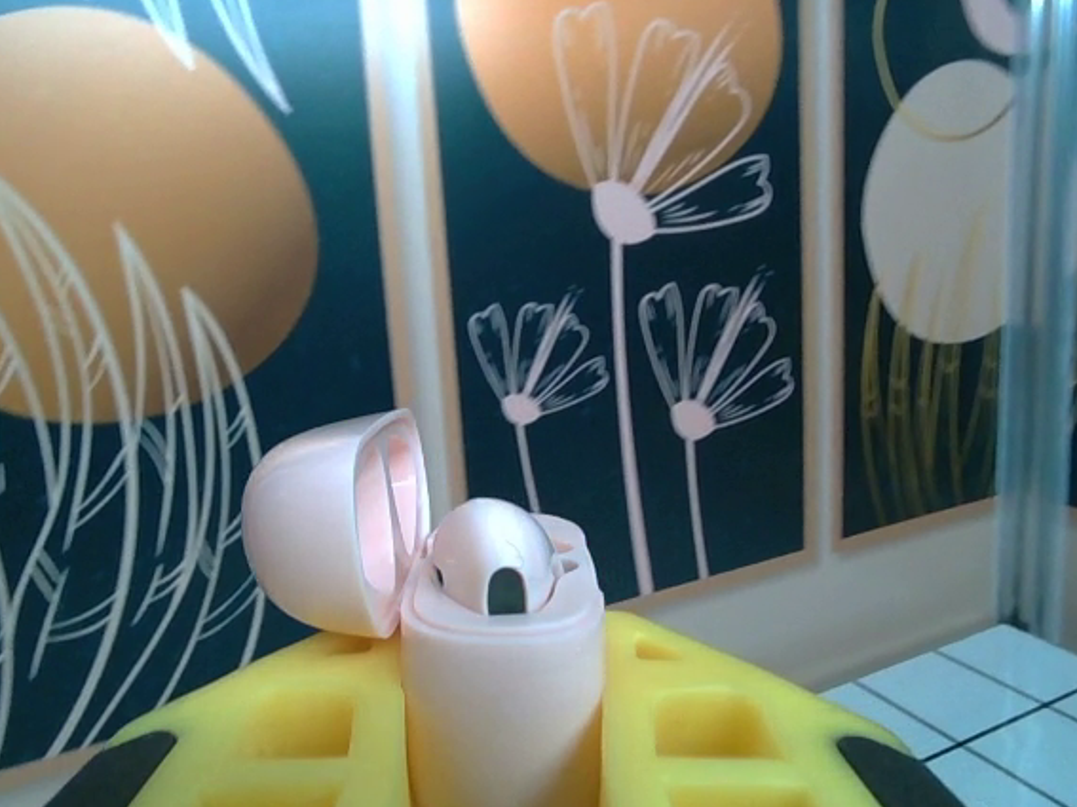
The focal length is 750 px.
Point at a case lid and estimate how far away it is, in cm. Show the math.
Position in the image: (329, 517)
Edge pixels: (336, 424), (336, 631)
Apparent span = 631 - 424 = 207 px
Actual span ~ 2.1 cm
Distance from the camera = focal length * actual span / apparent span = 750 * 2.1 / 207 = 7.6 cm
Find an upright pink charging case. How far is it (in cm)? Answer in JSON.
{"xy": [500, 716], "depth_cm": 6.5}
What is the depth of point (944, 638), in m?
0.720
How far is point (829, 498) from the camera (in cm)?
65.7
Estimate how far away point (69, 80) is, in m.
0.405
